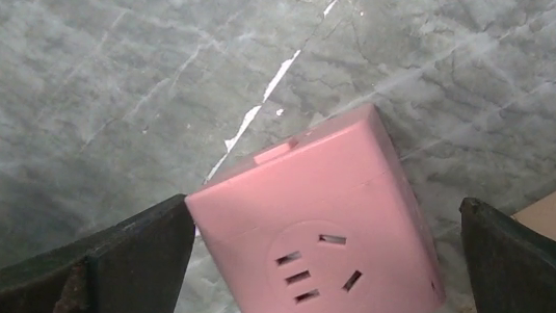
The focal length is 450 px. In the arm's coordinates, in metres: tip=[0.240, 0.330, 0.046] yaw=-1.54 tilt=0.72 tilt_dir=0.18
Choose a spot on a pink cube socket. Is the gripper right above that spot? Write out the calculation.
Pink cube socket: at (308, 218)
Spot straight below the gripper: (325, 206)
Error right in the picture ≈ -0.001 m
Error up in the picture ≈ 0.004 m
Picture right, in the arm's axes = (cos(yaw), sin(yaw)) = (cos(-1.54), sin(-1.54)) = (0.031, -1.000)
Picture up, in the arm's axes = (-sin(yaw), cos(yaw)) = (1.000, 0.031)
Move = error right × picture right + error up × picture up = -0.001 × (0.031, -1.000) + 0.004 × (1.000, 0.031) = (0.004, 0.001) m
New position = tip + move = (0.240, 0.330) + (0.004, 0.001) = (0.244, 0.331) m
Length of the move = √(0.004² + 0.001²) = 0.004 m
Lined up (within 0.02 m)? 0.004 < 0.02, so yes
